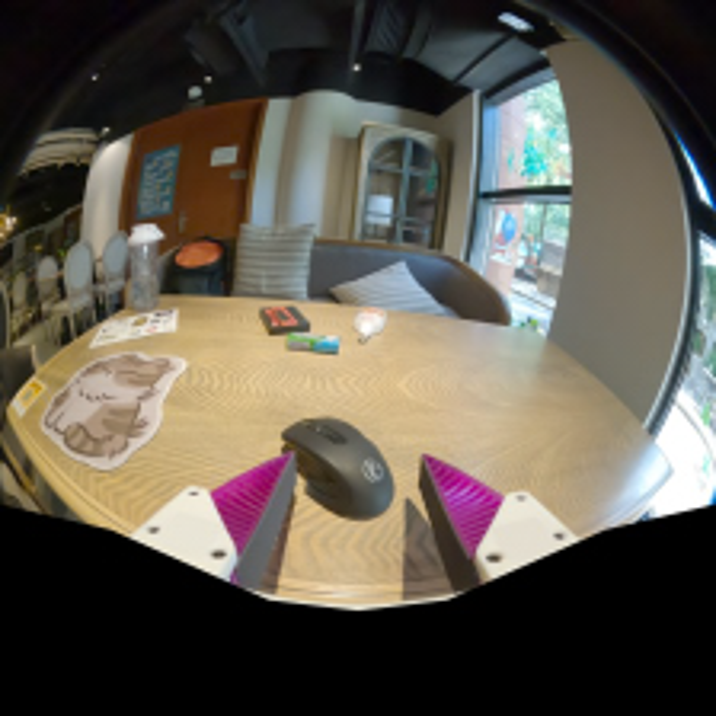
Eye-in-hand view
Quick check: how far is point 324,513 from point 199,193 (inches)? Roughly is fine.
Just about 133 inches.

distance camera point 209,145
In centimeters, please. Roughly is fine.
Around 204 centimeters.

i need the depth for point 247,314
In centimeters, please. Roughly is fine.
It's about 58 centimeters away.

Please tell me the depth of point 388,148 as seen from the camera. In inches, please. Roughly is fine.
Close to 78 inches.

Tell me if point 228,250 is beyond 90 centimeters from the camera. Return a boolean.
true

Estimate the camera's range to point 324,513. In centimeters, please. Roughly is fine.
It's 19 centimeters away.

